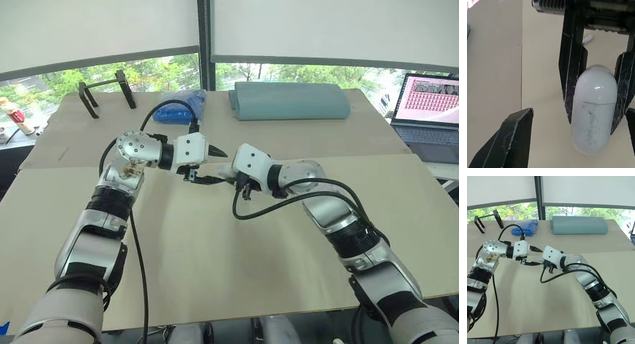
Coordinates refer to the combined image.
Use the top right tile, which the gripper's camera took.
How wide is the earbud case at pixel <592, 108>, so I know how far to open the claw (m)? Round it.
approximately 0.02 m

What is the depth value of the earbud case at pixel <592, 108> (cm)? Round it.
approximately 9 cm

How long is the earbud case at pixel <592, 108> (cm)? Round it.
approximately 5 cm

